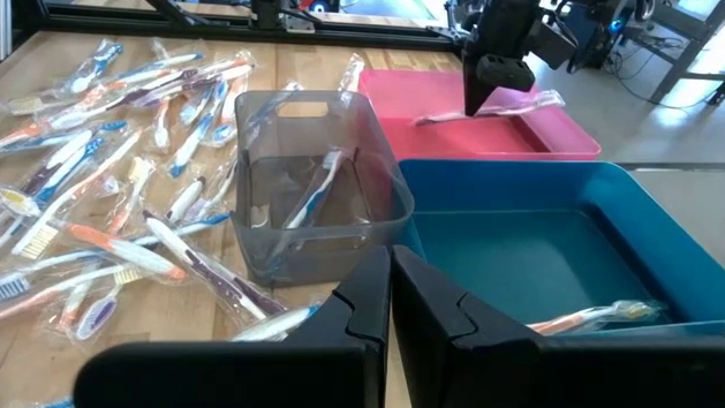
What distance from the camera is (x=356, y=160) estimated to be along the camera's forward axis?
0.437 metres

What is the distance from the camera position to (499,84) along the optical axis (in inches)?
16.15

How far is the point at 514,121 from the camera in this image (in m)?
0.562

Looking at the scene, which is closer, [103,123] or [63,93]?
[103,123]

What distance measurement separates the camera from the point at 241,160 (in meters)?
0.372

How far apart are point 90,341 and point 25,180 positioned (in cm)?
19.4

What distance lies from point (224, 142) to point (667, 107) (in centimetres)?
341.7

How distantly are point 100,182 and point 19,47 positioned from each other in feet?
1.255

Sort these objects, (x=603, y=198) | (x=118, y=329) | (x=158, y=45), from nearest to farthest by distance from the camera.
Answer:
(x=118, y=329) → (x=603, y=198) → (x=158, y=45)

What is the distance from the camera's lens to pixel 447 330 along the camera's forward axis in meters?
0.061

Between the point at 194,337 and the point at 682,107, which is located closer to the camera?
the point at 194,337

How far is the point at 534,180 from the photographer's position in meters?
0.399

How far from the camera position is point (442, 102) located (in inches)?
21.05

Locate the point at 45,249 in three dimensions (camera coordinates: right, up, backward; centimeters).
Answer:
(-24.5, -3.5, -28.7)

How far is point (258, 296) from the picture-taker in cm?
29.5

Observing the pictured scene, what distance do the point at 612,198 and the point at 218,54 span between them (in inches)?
23.44

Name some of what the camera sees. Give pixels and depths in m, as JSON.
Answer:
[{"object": "toothbrush", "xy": [536, 103], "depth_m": 0.517}, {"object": "brush", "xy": [438, 115], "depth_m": 0.541}, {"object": "pale stick", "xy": [594, 317], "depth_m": 0.318}]

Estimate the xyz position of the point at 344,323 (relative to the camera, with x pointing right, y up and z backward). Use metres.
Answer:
(-0.003, -0.020, -0.064)
